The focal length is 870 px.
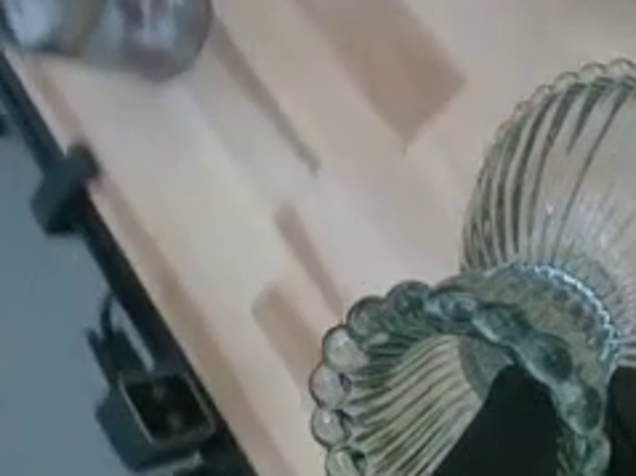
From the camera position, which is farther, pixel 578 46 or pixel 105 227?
pixel 105 227

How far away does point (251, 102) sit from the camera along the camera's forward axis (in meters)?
0.498

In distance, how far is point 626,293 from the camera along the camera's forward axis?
0.416ft

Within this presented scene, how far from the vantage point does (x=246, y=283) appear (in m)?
0.497

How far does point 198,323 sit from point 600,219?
40.6cm

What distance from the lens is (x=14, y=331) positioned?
1.856m

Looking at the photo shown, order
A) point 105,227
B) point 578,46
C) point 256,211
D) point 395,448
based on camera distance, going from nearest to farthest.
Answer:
point 395,448
point 578,46
point 256,211
point 105,227

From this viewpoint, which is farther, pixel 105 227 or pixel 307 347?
pixel 105 227

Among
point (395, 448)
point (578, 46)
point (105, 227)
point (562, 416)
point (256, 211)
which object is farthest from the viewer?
point (105, 227)

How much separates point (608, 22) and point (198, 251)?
265 mm

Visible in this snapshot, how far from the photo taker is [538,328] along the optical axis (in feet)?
0.364

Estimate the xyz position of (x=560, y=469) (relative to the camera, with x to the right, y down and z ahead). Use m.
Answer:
(0.022, 0.021, 0.076)

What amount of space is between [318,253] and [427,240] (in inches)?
2.63

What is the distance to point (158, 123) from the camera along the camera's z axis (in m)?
0.539

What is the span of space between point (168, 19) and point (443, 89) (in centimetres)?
16.2

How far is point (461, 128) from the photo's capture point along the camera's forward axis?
1.372ft

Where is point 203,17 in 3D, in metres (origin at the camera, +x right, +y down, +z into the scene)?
(-0.062, -0.125, 0.513)

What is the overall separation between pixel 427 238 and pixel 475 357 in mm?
307

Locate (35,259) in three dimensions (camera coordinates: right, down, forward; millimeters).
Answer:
(-176, 14, 601)

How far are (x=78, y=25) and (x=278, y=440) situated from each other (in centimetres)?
23.7

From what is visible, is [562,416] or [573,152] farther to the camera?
[573,152]

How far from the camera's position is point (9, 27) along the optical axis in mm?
477

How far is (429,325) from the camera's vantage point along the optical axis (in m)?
0.120
